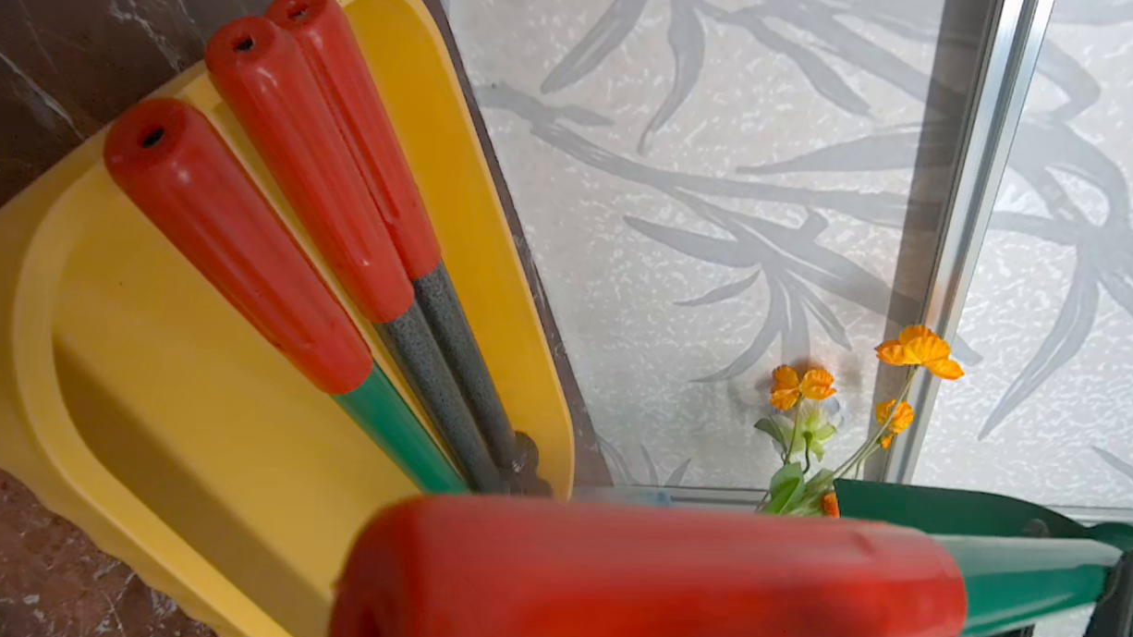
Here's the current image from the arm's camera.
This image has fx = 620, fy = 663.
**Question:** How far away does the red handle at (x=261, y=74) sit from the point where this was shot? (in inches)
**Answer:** 6.8 inches

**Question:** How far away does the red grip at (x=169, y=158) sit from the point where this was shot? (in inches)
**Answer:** 5.7 inches

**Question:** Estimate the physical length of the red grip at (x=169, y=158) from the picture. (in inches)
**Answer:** 4.2 inches

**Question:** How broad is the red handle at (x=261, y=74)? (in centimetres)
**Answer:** 2.5 centimetres

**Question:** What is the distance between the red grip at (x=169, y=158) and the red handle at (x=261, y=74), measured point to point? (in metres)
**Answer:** 0.042 metres

